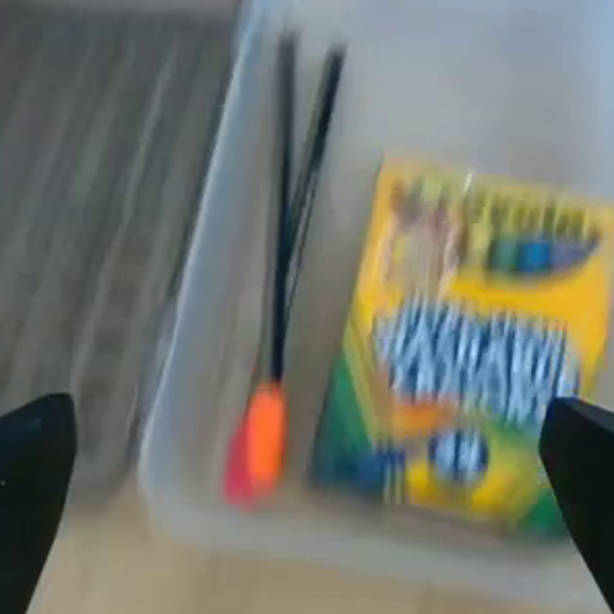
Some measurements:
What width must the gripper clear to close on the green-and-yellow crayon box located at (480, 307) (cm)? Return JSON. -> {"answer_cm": 6.4}
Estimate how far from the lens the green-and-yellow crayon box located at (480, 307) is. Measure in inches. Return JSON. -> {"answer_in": 7.0}
